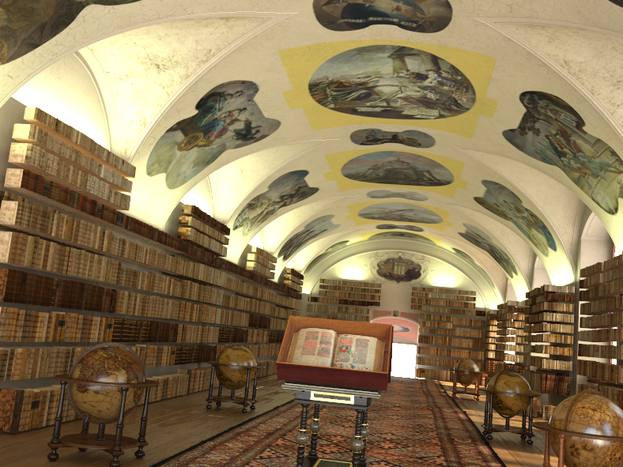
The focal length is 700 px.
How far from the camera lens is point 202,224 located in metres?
19.2

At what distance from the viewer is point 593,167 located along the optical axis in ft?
49.4

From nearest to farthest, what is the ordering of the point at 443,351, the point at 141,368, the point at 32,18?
the point at 141,368 < the point at 32,18 < the point at 443,351

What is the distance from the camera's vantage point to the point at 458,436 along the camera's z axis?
14.1 meters

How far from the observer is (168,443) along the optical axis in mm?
10371

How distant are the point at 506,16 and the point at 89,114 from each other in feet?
26.1

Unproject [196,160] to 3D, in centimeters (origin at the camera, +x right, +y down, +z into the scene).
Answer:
(-283, -179, 1722)

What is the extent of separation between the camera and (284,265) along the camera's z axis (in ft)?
109

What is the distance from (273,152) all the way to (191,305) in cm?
512

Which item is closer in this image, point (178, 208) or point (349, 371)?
point (349, 371)

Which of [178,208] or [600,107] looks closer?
[600,107]

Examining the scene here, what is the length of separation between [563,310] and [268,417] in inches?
403

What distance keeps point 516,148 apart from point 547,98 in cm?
377

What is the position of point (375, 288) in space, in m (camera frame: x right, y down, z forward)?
(3.53, 3.07, 38.94)

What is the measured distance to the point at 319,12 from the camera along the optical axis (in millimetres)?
12374

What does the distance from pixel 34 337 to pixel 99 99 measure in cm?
524

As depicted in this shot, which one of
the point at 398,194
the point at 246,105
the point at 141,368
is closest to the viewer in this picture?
the point at 141,368

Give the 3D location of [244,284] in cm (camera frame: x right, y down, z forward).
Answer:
(-233, 176, 2451)

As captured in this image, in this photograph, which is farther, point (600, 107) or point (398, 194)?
point (398, 194)

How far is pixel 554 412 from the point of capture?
810cm

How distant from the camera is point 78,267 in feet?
40.5

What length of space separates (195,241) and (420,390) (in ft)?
40.4

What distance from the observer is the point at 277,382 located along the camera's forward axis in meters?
24.5
